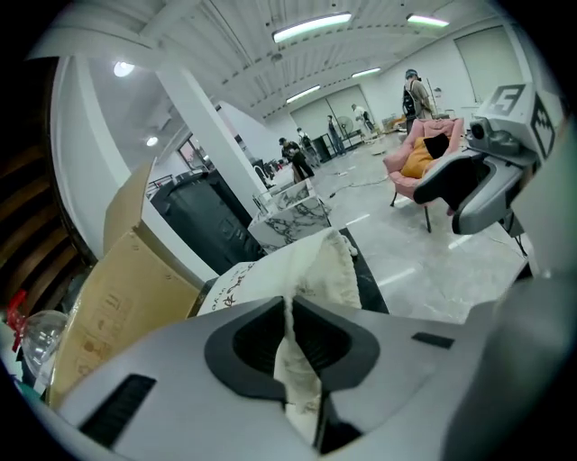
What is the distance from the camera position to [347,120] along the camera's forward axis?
4.500 m

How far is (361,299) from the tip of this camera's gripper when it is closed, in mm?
109

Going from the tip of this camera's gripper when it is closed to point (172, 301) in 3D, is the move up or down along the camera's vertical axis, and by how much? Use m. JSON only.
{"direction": "down", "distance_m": 0.148}

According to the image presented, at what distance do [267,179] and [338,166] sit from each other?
2879 millimetres

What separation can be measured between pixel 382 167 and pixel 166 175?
8.312m

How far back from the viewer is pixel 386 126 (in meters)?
3.942

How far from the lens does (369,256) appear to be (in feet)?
3.874

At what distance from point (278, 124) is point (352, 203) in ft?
16.991

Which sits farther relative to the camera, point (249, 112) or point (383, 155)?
point (249, 112)

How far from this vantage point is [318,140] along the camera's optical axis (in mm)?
4710

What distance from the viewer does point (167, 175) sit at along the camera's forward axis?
4.991 m

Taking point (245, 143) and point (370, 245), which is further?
point (245, 143)

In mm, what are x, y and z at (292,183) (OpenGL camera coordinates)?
(60, 585, -1623)

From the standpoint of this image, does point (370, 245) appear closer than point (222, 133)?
No

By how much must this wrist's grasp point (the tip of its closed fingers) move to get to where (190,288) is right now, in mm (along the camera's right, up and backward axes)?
(-326, -138, -262)

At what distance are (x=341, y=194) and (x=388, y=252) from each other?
63.66 inches

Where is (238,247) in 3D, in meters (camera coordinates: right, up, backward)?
(-0.380, -0.129, -1.014)

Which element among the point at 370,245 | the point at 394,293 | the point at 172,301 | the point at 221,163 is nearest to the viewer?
the point at 172,301

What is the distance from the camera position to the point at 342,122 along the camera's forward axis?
4.571 meters

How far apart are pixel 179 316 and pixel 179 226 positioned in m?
0.634

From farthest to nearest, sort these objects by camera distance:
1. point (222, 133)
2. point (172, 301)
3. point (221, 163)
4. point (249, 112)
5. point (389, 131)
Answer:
point (389, 131) > point (249, 112) > point (221, 163) > point (222, 133) > point (172, 301)

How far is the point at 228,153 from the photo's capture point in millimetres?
1037

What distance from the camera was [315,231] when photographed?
0.795 metres

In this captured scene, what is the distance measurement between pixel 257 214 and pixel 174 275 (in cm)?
68.6

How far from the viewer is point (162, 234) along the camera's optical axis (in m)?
0.504

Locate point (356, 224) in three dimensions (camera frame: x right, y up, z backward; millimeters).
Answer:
(867, 75, -1606)

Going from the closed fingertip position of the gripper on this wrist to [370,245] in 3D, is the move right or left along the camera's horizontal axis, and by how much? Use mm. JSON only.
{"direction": "right", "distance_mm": 840}
